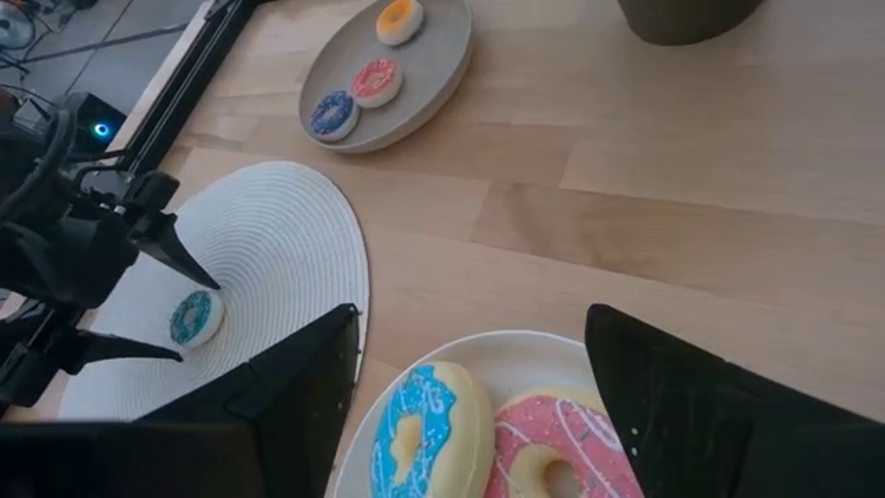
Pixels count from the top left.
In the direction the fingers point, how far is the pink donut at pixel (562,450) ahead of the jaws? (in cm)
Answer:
5.6
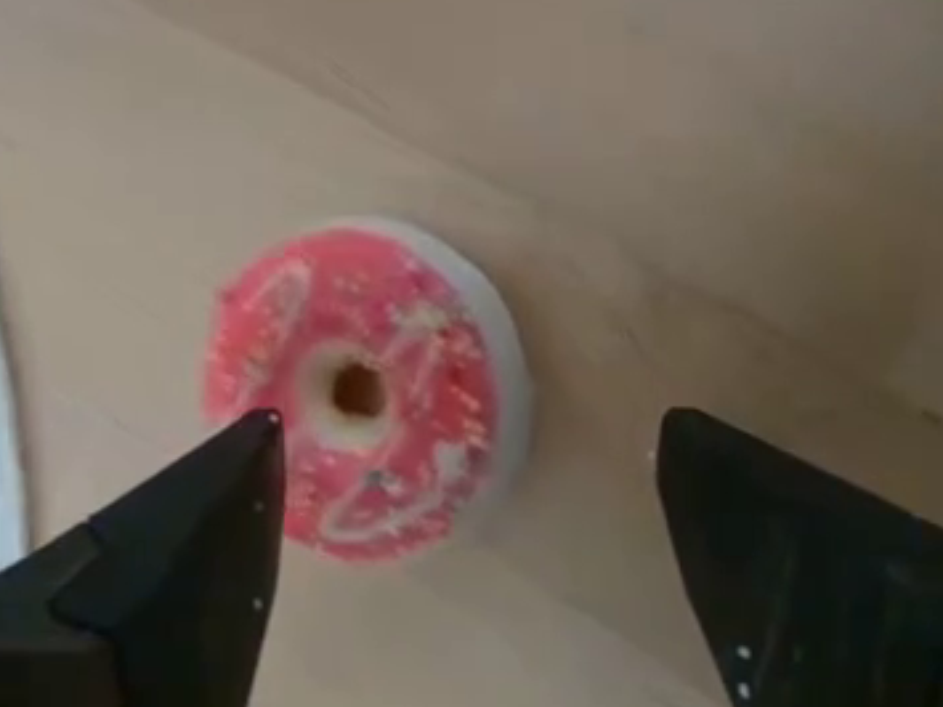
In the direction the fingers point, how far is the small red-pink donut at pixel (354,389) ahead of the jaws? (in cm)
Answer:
1.7
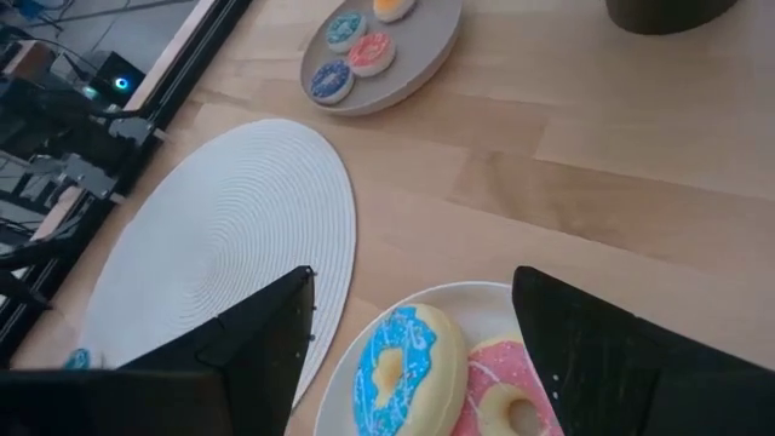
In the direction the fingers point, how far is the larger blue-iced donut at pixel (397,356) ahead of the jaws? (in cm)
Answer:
8.1
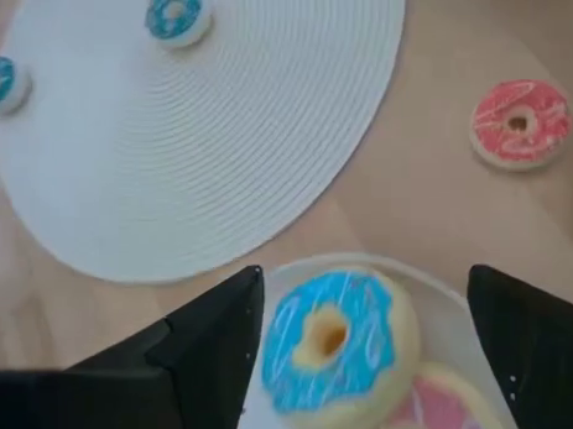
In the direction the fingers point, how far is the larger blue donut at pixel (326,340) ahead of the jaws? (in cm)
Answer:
6.7
